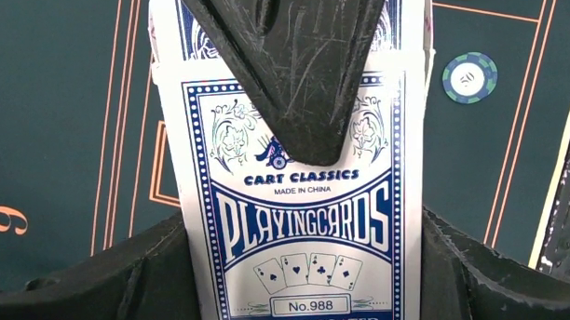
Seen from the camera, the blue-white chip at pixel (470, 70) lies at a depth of 13 in.
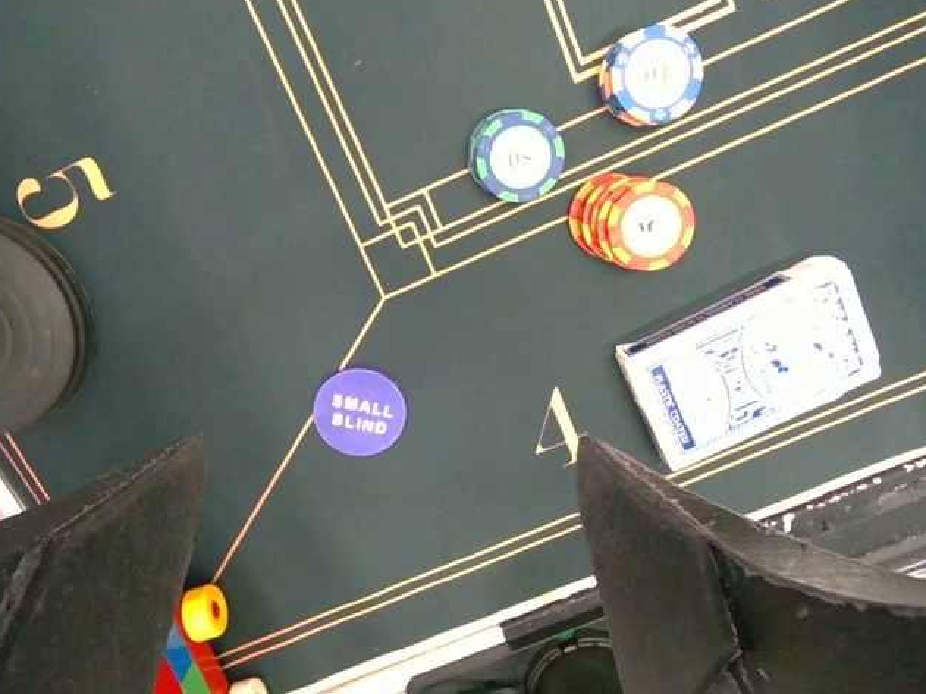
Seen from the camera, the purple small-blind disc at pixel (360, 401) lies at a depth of 13 in.
